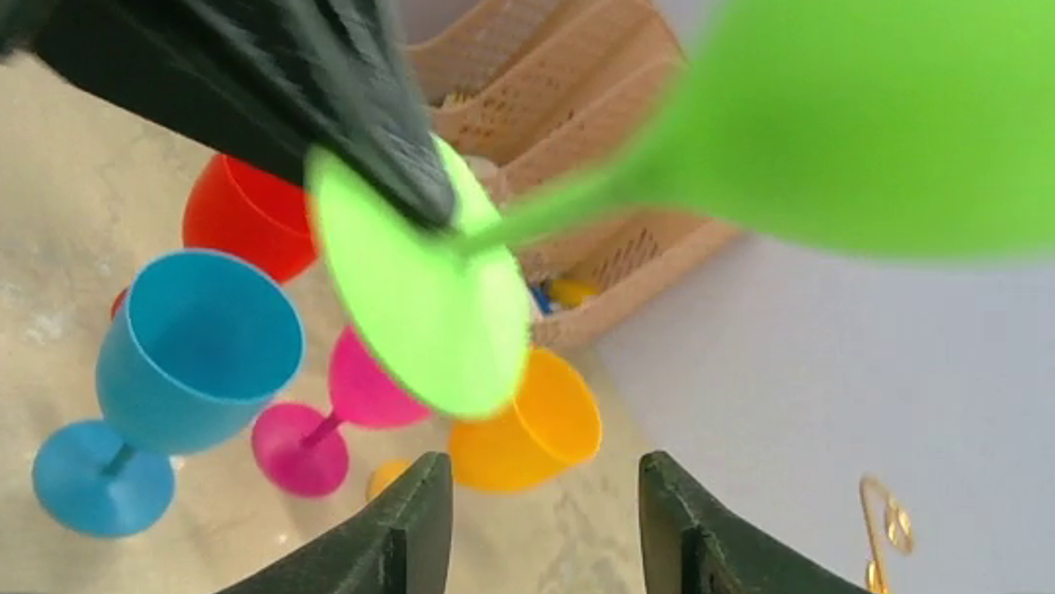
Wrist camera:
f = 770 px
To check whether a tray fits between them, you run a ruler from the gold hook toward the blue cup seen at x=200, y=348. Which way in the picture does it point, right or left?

left

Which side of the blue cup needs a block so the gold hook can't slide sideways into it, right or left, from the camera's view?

right

